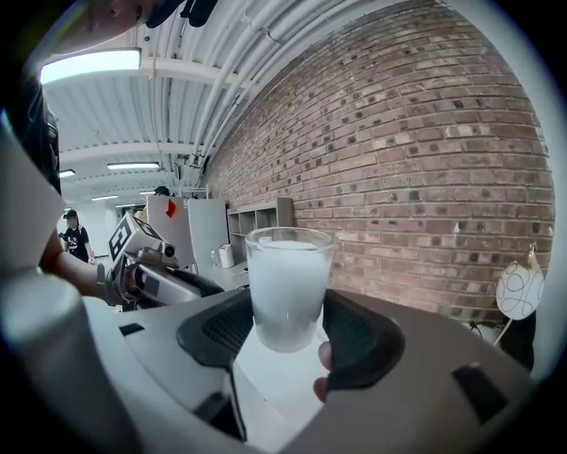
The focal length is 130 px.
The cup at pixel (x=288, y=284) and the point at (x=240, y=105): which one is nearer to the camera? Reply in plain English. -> Weighing the cup at pixel (x=288, y=284) against the point at (x=240, y=105) for camera distance, the nearer is the cup at pixel (x=288, y=284).
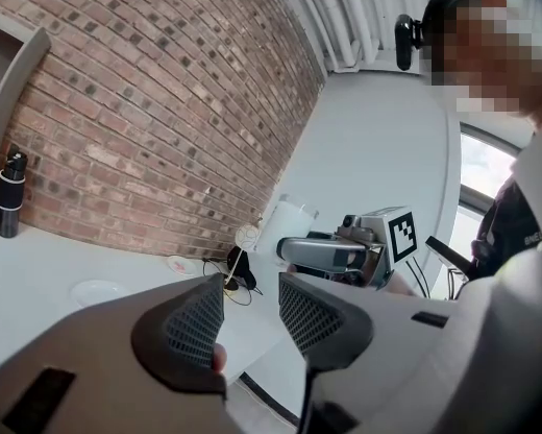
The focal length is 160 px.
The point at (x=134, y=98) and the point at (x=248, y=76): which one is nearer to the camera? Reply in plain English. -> Weighing the point at (x=134, y=98) against the point at (x=248, y=76) for camera distance, the nearer is the point at (x=134, y=98).
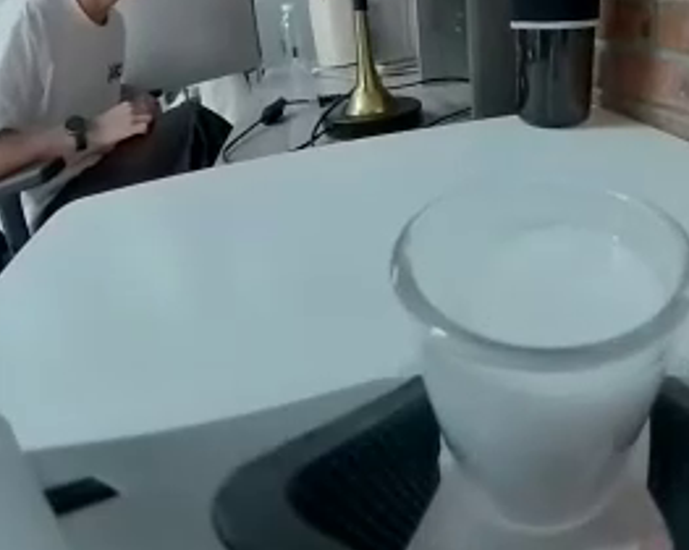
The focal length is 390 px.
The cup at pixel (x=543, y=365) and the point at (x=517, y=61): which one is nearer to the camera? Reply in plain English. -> Weighing the cup at pixel (x=543, y=365) against the point at (x=517, y=61) for camera distance, the nearer is the cup at pixel (x=543, y=365).
